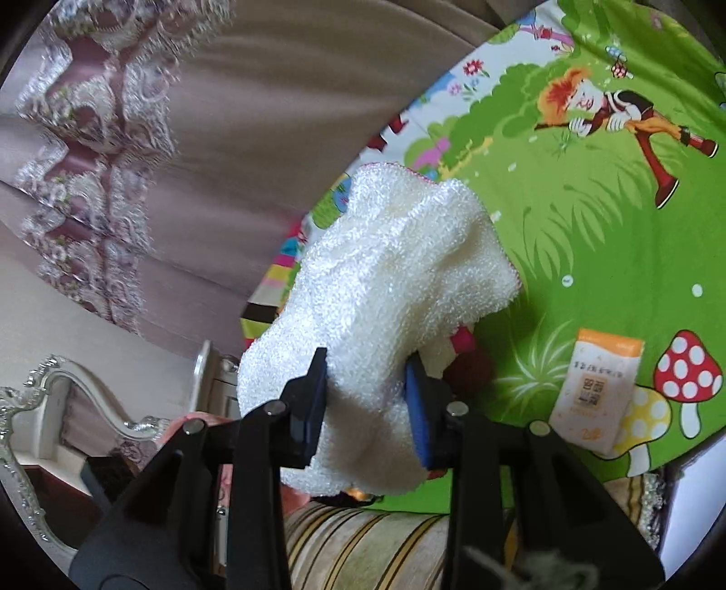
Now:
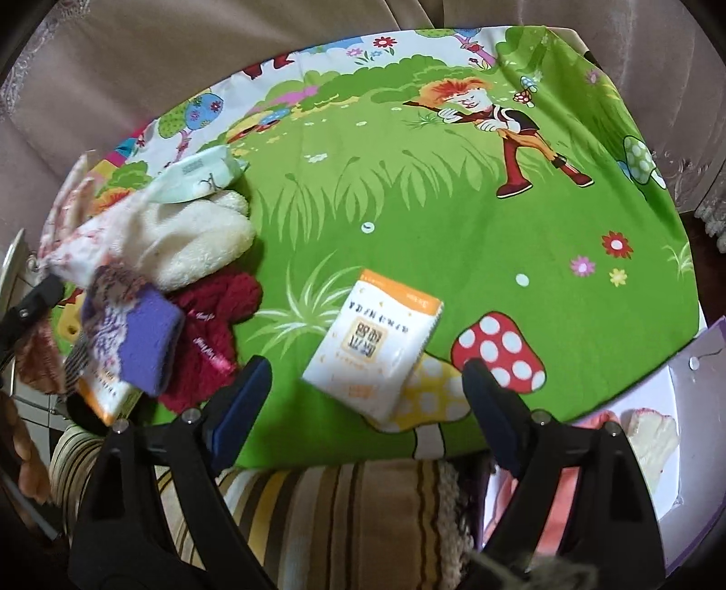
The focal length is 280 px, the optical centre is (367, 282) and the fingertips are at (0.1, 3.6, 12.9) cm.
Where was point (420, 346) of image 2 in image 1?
[631, 384]
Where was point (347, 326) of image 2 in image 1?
[576, 384]
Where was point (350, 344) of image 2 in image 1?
[581, 398]
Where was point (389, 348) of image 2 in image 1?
[610, 393]
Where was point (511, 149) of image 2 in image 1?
[646, 143]
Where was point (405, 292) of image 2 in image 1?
[615, 341]
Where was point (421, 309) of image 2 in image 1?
[629, 354]
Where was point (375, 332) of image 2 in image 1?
[598, 383]
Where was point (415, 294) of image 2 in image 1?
[623, 341]
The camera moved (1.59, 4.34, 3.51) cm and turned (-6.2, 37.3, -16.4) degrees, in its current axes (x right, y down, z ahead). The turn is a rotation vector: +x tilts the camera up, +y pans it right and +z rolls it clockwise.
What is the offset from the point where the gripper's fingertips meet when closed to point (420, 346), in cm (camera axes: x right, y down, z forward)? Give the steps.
Match in image 1: (631, 384)
Lens distortion: too large to triangulate
Depth by eye ≈ 14.3 cm
Right of the camera ≈ 2.8 cm
Down from the camera ≈ 3.4 cm
From the fingertips = (right, down, depth) - fingertips = (2.8, 3.4, 14.3) - (0.1, 3.6, 12.9) = (2.7, -0.2, 1.4) cm
Is that point where the fingertips would close? maybe
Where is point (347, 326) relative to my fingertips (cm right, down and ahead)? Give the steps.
Match in image 1: (576, 384)
Lens distortion: too large to triangulate
Depth by eye ≈ 15.2 cm
Right of the camera = (x - centre x) · depth / focal length = (347 - 367) · 15.2 / 280 = -1.1 cm
Down from the camera = (y - centre y) · depth / focal length = (326 - 282) · 15.2 / 280 = 2.4 cm
From the fingertips = (right, down, depth) - fingertips = (-1.1, 2.4, 15.2) - (0.1, 3.6, 12.9) = (-1.2, -1.2, 2.3) cm
Is that point where the fingertips would close? no
